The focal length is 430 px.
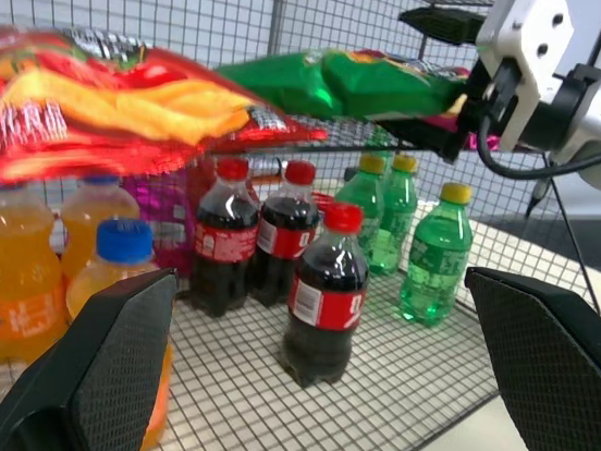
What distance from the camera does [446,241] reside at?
43.0 centimetres

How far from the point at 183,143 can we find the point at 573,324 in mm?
144

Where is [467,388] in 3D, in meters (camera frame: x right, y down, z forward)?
(0.151, 0.148, 0.385)

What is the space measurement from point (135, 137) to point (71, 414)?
0.401 ft

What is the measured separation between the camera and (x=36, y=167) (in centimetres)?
13.3

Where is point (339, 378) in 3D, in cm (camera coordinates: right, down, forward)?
(3.3, 13.1, 36.0)

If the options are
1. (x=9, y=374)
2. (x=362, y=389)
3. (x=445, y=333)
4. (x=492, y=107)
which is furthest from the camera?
(x=445, y=333)

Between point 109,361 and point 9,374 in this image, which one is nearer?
point 109,361

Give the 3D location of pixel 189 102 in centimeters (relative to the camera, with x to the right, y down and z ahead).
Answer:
(-5.0, -5.6, 19.5)

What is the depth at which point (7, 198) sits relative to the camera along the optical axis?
274 mm

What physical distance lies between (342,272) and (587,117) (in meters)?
0.184

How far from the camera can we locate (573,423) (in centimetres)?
6.7

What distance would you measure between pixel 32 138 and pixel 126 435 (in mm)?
107

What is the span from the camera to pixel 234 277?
0.394m

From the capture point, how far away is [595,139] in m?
0.269

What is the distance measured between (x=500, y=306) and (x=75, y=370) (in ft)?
0.262

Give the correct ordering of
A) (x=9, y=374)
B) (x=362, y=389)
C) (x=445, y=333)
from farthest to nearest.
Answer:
1. (x=445, y=333)
2. (x=362, y=389)
3. (x=9, y=374)

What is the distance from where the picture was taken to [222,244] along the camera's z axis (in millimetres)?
374

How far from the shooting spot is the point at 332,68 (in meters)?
0.282

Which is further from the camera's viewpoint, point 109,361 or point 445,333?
point 445,333

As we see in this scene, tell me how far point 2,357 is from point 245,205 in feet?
0.725

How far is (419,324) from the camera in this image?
47.1cm

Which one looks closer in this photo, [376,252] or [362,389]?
[362,389]
